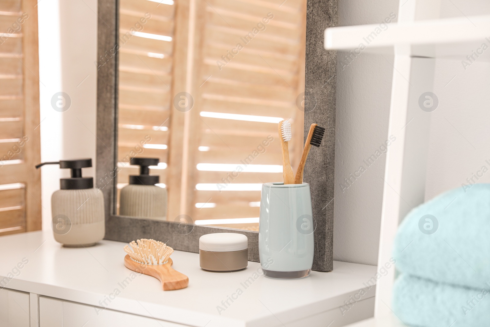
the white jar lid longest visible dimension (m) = 0.063
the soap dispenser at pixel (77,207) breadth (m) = 0.080
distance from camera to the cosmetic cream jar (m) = 0.894
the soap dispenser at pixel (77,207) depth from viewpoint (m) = 1.063
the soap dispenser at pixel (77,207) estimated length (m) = 0.133
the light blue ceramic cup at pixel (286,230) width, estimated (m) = 0.068
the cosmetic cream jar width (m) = 0.063
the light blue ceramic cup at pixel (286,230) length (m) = 0.118
